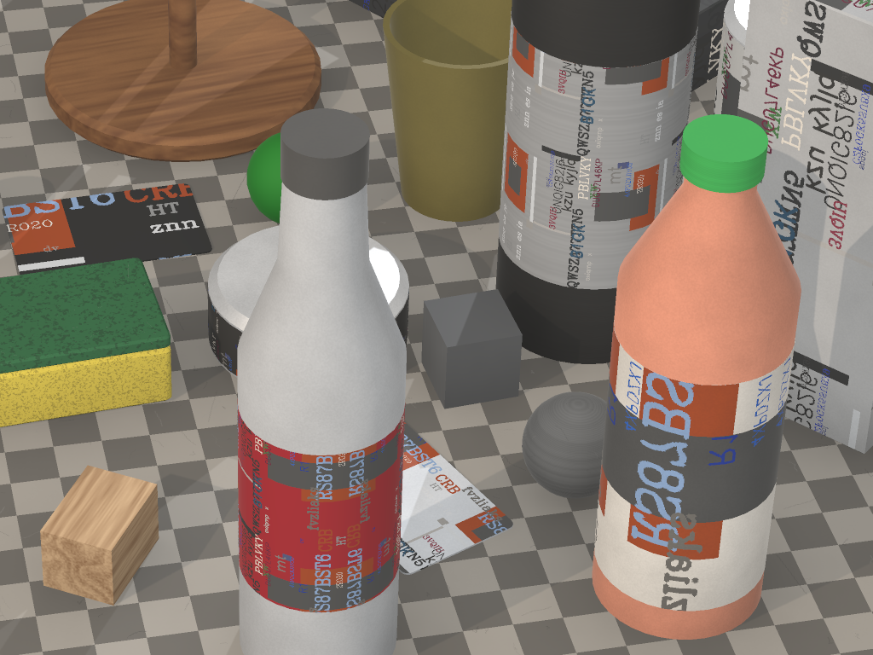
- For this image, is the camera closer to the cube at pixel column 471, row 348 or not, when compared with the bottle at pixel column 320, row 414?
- no
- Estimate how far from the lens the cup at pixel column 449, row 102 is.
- About 134.3 centimetres.
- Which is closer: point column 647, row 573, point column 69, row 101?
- I'd say point column 647, row 573.
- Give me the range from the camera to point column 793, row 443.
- Roughly 127.5 centimetres.
